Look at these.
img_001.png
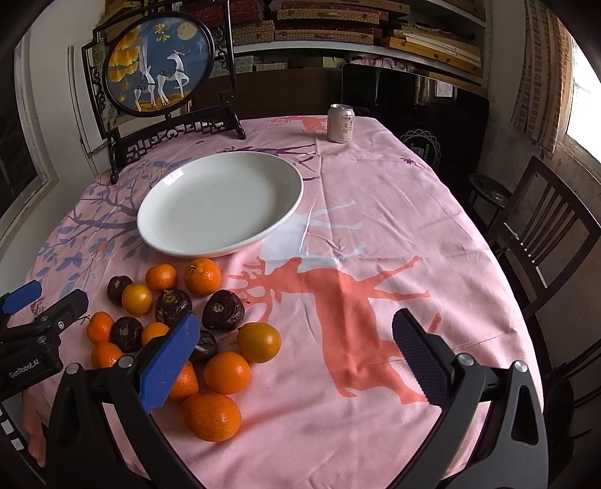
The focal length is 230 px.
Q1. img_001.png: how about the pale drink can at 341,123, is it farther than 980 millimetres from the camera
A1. Nope

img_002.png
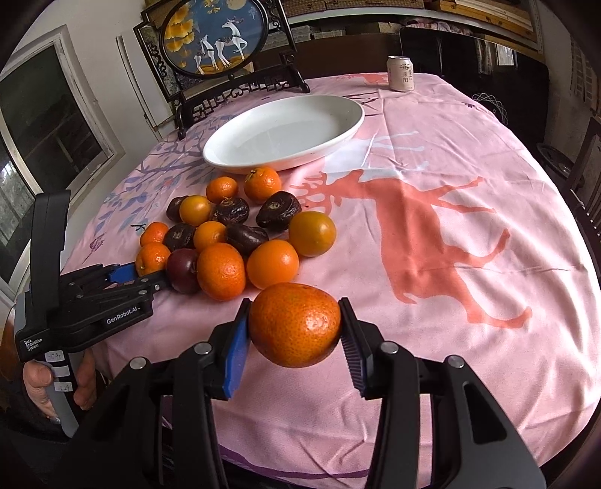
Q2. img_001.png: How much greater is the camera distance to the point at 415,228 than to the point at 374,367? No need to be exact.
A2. I'd say 119 millimetres.

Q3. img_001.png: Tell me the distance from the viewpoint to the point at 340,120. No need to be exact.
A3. Close to 472 millimetres.

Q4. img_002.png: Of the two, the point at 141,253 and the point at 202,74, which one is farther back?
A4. The point at 202,74 is the more distant one.

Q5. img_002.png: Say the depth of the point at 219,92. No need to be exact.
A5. The camera is 531 millimetres from the point at 219,92.

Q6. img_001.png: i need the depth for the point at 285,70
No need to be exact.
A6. The depth is 954 millimetres.

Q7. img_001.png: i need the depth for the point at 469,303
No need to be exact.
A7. Around 204 millimetres.

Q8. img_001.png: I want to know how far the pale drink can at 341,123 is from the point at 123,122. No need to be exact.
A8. It's about 1430 millimetres.

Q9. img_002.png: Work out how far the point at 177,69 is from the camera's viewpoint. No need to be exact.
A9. Approximately 434 millimetres.

